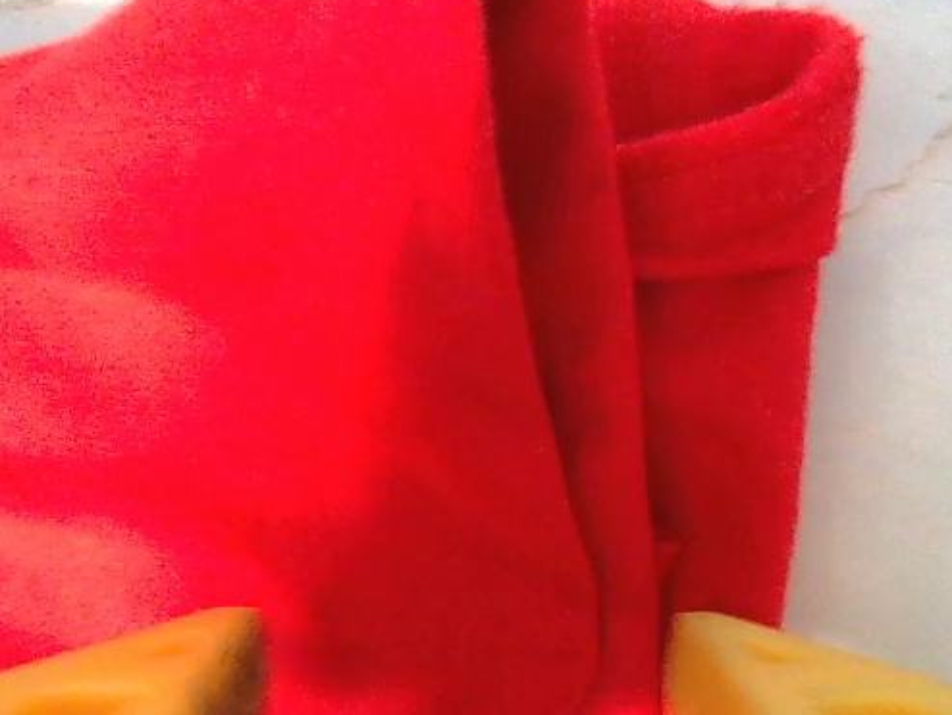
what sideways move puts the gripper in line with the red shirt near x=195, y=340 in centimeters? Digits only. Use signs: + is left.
3.7
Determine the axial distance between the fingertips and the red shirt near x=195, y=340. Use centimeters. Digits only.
2.4
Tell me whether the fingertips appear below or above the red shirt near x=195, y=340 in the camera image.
below
